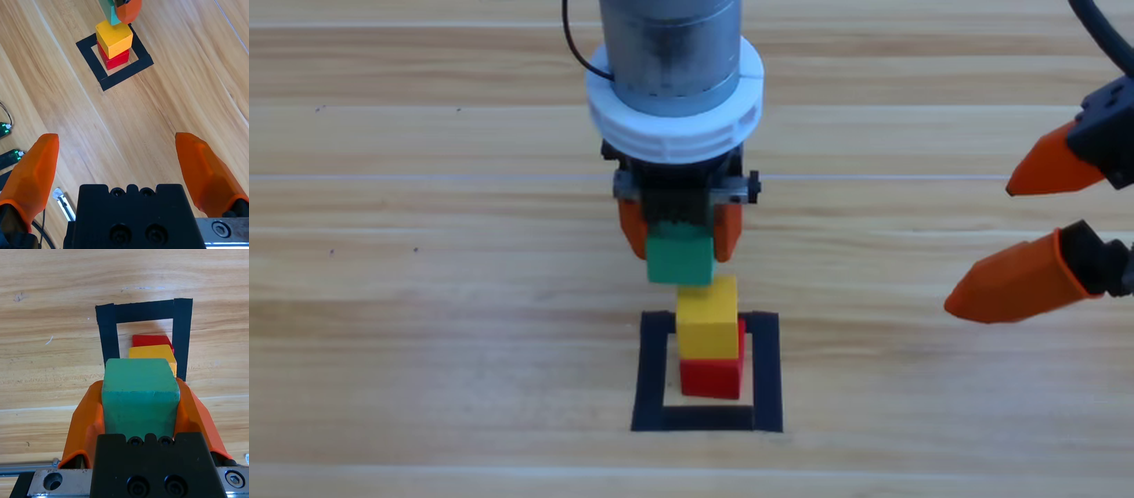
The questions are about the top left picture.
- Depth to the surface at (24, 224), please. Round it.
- 8 cm
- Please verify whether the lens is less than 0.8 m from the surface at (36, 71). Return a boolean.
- true
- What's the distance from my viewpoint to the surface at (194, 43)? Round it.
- 37 cm
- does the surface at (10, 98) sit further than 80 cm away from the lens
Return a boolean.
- false
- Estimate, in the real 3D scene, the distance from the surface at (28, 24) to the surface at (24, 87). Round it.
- 12 cm
